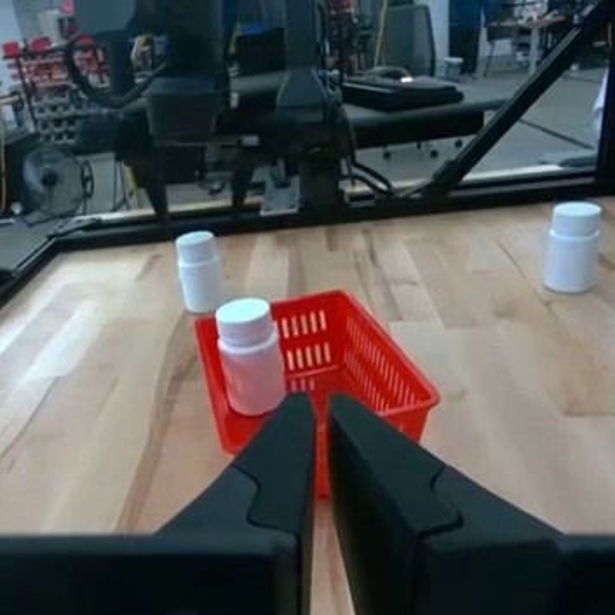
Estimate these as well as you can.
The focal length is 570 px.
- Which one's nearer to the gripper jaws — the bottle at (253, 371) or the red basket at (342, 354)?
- the bottle
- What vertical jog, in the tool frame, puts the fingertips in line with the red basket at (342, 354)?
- 11.4 cm down
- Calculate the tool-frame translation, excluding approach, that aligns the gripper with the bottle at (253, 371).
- 2.1 cm left / 10.4 cm down
